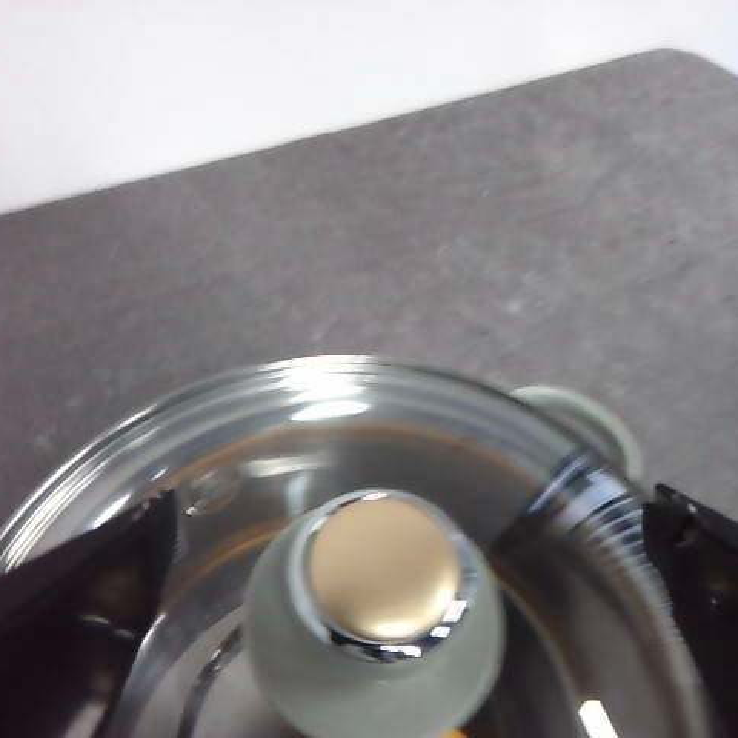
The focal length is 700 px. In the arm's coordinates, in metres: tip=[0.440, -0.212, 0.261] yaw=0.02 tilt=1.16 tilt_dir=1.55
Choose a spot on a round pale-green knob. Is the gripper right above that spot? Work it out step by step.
Round pale-green knob: pixel (375, 617)
Spot straight below the gripper: (393, 635)
Offset right in the image ≈ -0.005 m
Offset up in the image ≈ 0.004 m
Image right, in the arm's axes = (cos(yaw), sin(yaw)) = (cos(0.02), sin(0.02)) = (1.000, 0.020)
Image up, in the arm's axes = (-sin(yaw), cos(yaw)) = (-0.020, 1.000)
Move = offset right × image right + offset up × image up = -0.005 × (1.000, 0.020) + 0.004 × (-0.020, 1.000) = (-0.005, 0.004) m
New position = tip + move = (0.440, -0.212) + (-0.005, 0.004) = (0.435, -0.208) m
Length of the move = √((-0.005)² + 0.004²) = 0.006 m
Lined up (within 0.02 m)? 0.006 < 0.02, so yes
